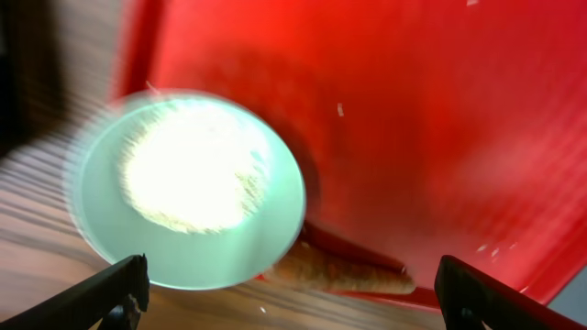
I want to know how far the spot at [193, 179] is from the camera. [cm] Tell me briefly. Depth: 19.0 centimeters.
I want to know how far the spot at [60, 72] is from the camera. [cm] Tell me briefly. Depth: 17.0 centimeters.
I want to know how far the spot at [446, 36] is from the camera. [cm] Tell me briefly. Depth: 19.1 centimeters.
I want to know how far the spot at [173, 208] is from the camera. [cm] Tell me briefly. Depth: 20.0 centimeters.
